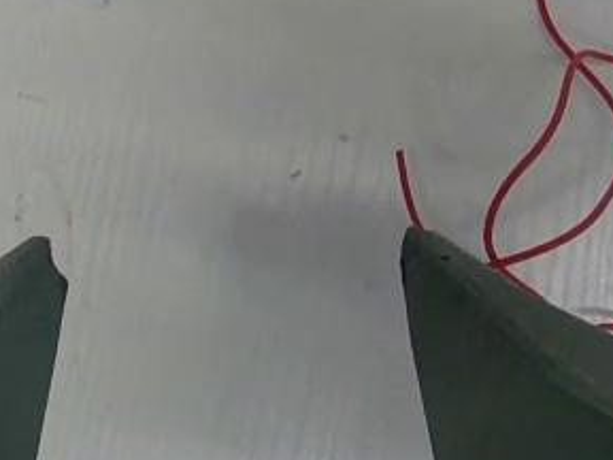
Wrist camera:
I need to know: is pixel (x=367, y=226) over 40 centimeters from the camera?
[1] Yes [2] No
[2]
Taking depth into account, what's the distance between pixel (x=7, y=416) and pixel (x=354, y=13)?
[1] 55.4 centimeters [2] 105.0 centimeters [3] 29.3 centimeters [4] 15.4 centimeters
[4]
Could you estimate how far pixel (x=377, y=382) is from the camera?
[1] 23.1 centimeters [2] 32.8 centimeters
[1]
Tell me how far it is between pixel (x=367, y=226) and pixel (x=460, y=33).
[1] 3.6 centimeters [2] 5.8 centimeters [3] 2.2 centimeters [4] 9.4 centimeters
[2]
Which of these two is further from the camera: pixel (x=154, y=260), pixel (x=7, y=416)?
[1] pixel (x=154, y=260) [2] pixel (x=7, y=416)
[1]
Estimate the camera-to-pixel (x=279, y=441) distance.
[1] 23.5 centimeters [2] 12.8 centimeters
[1]
